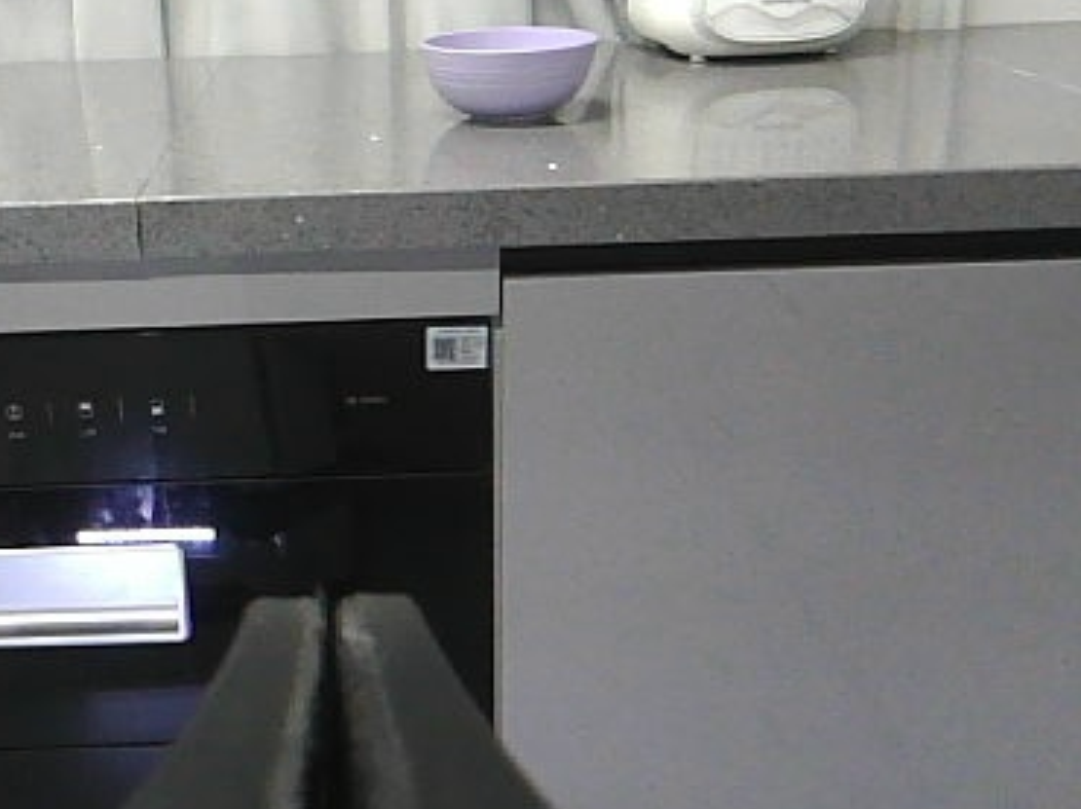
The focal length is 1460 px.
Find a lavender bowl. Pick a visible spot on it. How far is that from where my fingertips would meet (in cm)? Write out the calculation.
Where the fingertips would meet: pixel (335, 710), depth ≈ 12.0 cm
Lavender bowl: pixel (501, 74), depth ≈ 105.6 cm
Ahead = object depth - fingertip depth = 105.6 - 12.0 = 93.6 cm
Right of the fingertips ≈ 12.0 cm
Down from the fingertips ≈ -22.5 cm
Total distance = √(ahead² + right² + down²) = √(93.6² + 12.0² + (-22.5)²) = 97.0 cm
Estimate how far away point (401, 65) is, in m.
1.409
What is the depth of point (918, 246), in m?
0.924
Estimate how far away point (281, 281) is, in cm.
93.8
